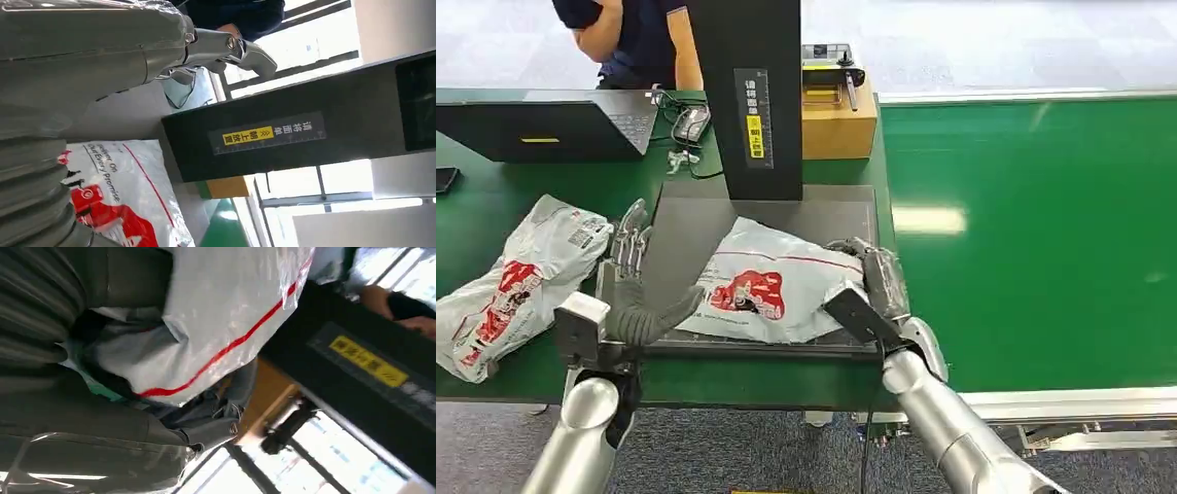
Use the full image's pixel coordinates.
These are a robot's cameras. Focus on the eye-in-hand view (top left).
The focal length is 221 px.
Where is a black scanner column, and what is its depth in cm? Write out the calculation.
Location: (288, 135)
Edge pixels: (298, 83), (317, 165)
Apparent size = √((317 - 298)² + (165 - 83)²) = 84 px
Real size ≈ 14.8 cm
Distance = focal length · real size / apparent size = 221 · 14.8 / 84 = 38.9 cm
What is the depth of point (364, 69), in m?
0.32
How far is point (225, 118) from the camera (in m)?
0.42
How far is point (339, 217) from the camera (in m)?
2.77
